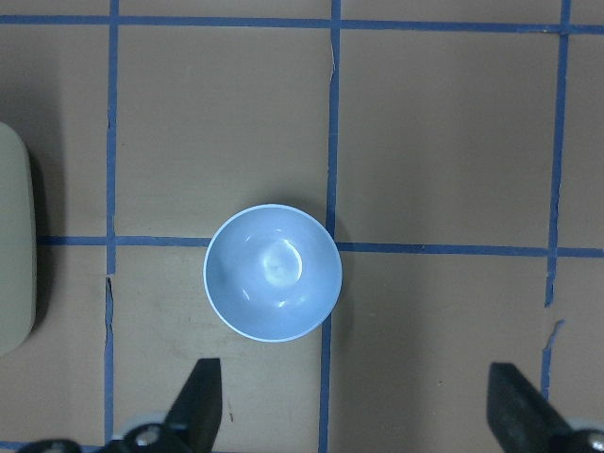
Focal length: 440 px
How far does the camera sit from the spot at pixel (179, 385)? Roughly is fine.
50 cm
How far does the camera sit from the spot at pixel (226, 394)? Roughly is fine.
50 cm
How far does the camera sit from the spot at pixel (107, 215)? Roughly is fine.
49 cm
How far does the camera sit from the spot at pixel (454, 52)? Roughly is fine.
47 cm
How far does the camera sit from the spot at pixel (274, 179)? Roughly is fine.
48 cm
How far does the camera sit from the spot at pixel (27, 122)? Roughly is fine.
49 cm
